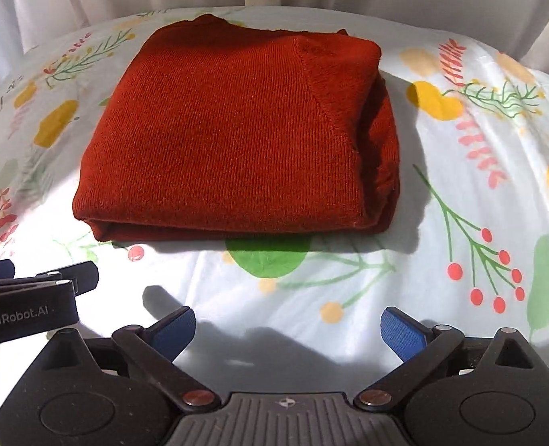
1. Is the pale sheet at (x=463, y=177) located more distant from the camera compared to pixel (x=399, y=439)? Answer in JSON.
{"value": true}
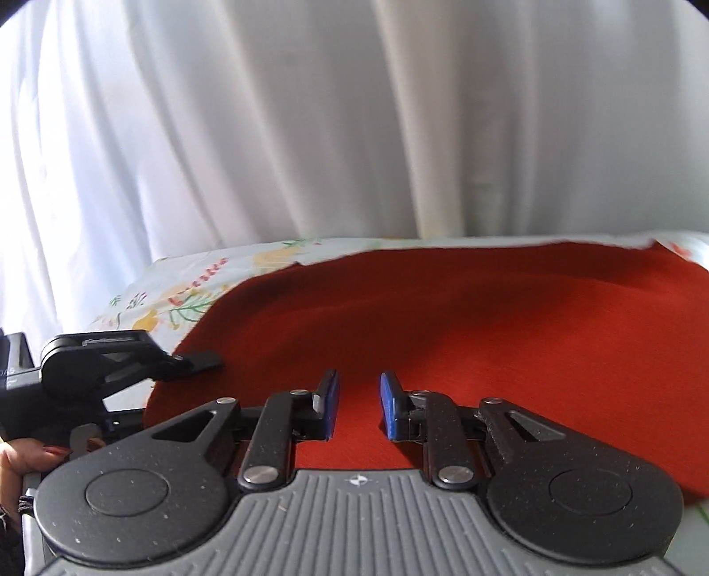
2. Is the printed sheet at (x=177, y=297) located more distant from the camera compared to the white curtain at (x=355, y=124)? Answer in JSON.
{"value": true}
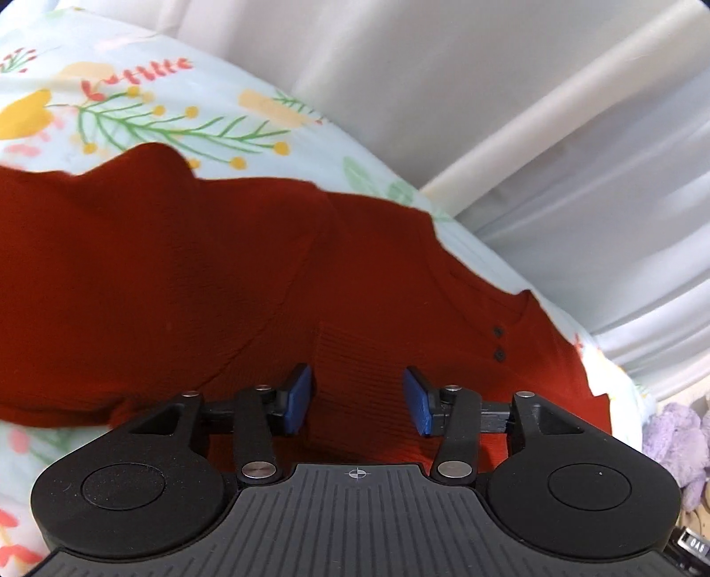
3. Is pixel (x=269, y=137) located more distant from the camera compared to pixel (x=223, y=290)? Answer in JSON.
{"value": true}
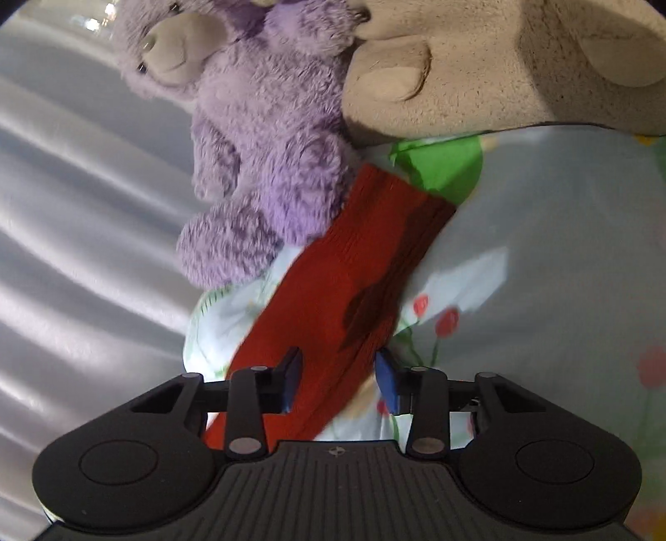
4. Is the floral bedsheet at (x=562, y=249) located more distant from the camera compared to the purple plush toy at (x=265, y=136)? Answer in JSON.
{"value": false}
